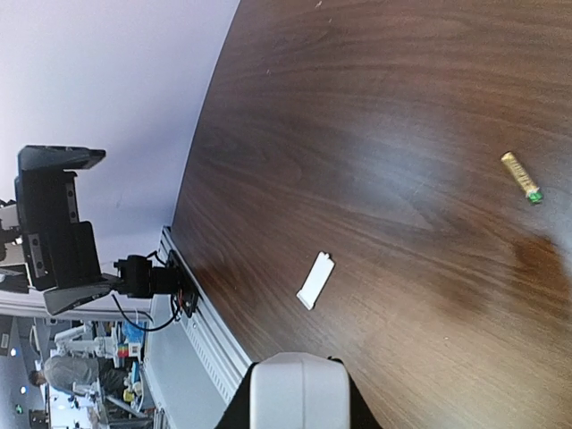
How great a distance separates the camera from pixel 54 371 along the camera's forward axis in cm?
241.4

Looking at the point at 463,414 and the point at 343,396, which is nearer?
the point at 343,396

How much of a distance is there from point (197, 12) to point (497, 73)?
732 millimetres

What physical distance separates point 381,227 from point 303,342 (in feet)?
0.535

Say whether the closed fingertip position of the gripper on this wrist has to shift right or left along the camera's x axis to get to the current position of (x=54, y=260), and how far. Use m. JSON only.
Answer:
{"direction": "left", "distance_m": 0.201}

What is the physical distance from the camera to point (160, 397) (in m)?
0.746

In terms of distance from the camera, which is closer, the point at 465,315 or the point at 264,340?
the point at 465,315

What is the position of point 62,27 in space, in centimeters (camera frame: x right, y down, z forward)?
(-53.0, -43.0, 47.0)

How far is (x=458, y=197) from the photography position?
215 mm

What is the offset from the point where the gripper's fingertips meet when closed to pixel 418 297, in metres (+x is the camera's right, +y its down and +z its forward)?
(0.106, 0.016, 0.140)

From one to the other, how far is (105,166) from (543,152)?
31.27 inches

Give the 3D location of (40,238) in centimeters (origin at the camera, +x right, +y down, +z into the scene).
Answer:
(-20.6, 2.1, 19.1)

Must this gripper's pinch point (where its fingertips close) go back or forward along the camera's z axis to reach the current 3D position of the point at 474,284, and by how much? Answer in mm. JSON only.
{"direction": "forward", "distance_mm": 104}

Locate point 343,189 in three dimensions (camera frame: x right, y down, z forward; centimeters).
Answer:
(5.5, -2.4, 31.2)

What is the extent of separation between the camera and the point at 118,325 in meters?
1.288

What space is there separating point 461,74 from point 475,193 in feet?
0.349

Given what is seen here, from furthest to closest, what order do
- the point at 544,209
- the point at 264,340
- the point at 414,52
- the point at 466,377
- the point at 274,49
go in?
1. the point at 274,49
2. the point at 264,340
3. the point at 414,52
4. the point at 466,377
5. the point at 544,209

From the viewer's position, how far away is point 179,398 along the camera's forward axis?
0.620 metres

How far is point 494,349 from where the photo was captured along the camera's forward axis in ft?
0.566

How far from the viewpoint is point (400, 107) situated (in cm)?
26.6

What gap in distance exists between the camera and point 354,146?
0.307 meters

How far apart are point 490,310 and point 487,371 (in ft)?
0.158

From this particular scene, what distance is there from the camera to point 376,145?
28.5 cm

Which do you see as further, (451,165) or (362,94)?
(362,94)

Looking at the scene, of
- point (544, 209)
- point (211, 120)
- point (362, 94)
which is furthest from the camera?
point (211, 120)

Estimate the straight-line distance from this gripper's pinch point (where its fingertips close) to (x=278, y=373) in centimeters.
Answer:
2.7

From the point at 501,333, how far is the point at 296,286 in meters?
0.232
